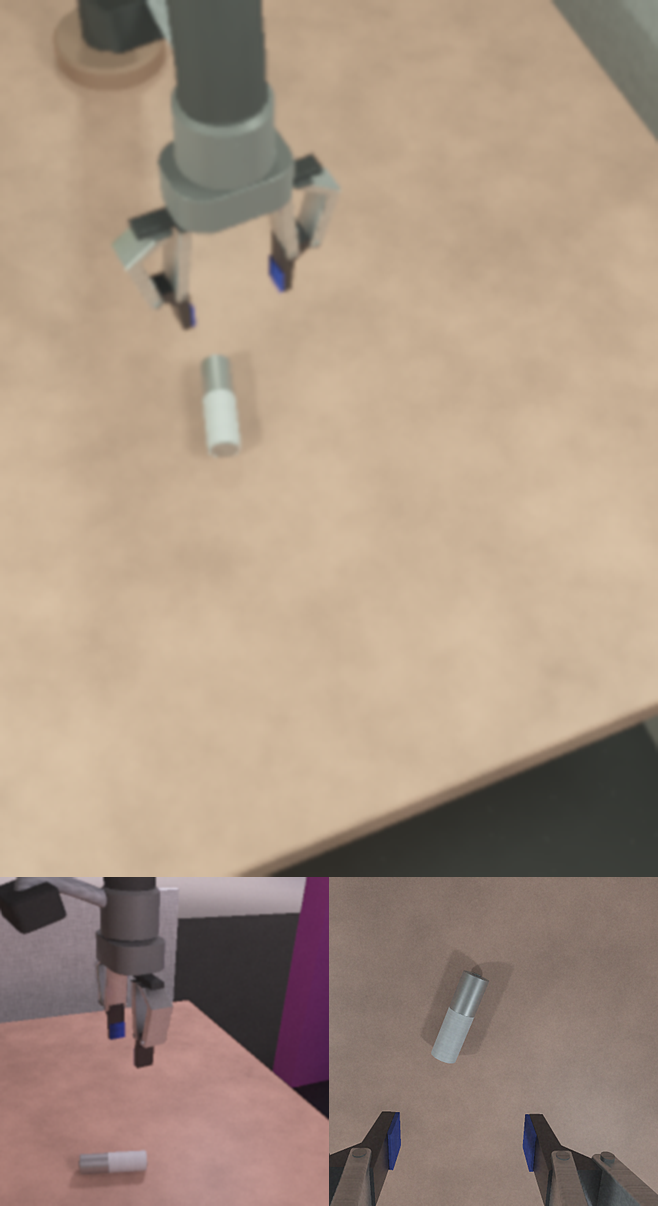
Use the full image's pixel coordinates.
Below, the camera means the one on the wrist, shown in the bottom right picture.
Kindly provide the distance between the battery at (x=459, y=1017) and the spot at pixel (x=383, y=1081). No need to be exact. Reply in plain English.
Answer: I'd say 92 mm.
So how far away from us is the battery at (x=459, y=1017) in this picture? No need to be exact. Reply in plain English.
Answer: Roughly 254 mm from the viewpoint.
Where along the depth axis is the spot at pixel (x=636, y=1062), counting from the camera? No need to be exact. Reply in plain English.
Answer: Its depth is about 300 mm.
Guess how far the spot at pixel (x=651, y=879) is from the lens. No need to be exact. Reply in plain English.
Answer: 257 mm.
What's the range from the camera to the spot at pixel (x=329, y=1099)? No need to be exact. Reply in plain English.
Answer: About 288 mm from the camera.
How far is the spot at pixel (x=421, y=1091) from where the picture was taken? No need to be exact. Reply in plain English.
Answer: Estimated at 292 mm.
